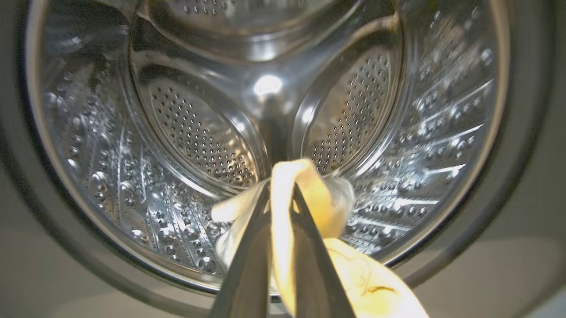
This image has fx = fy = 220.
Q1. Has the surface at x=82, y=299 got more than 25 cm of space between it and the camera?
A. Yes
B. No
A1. B.

